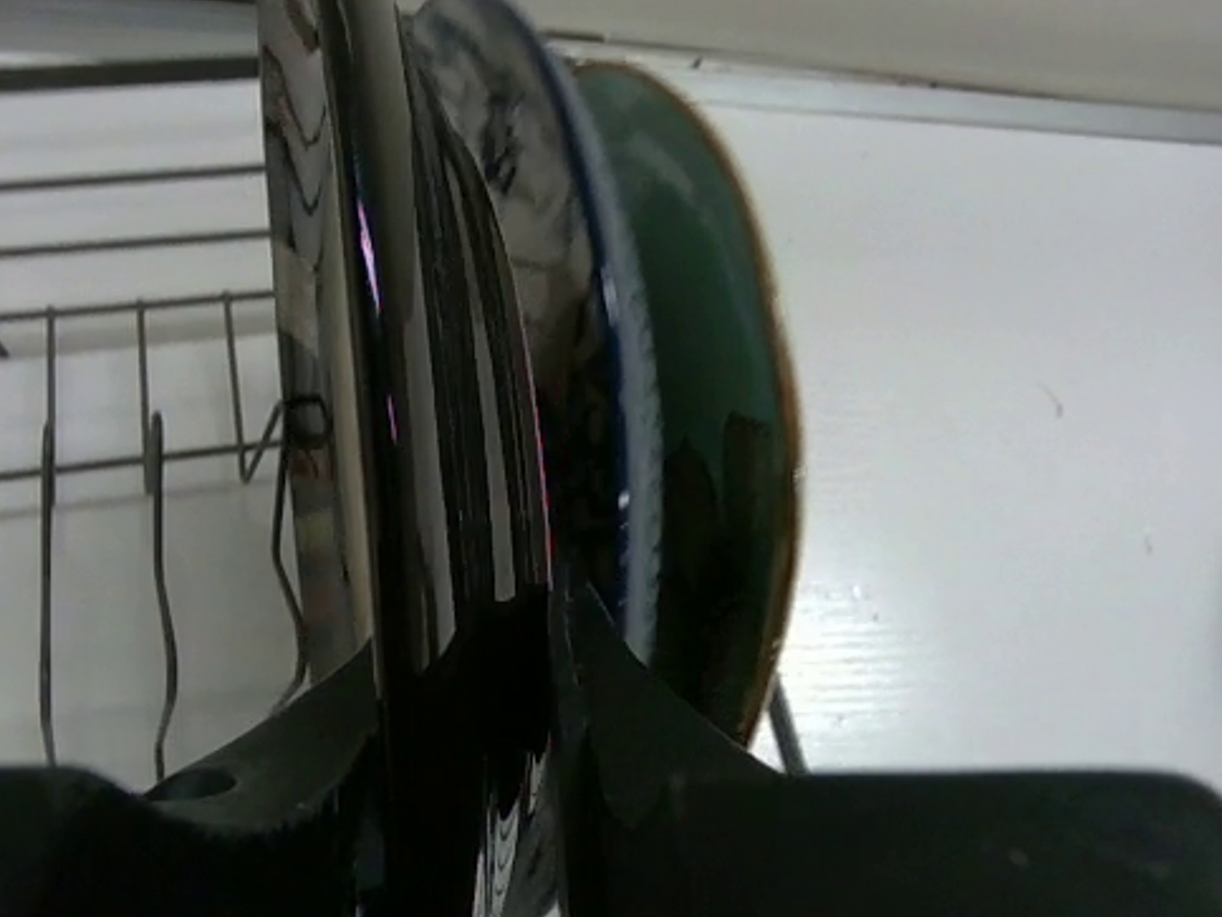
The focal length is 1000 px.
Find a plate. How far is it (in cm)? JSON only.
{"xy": [728, 397], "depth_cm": 18.0}
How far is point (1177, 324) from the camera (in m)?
0.452
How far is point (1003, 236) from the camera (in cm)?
45.8
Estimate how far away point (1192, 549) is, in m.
0.402
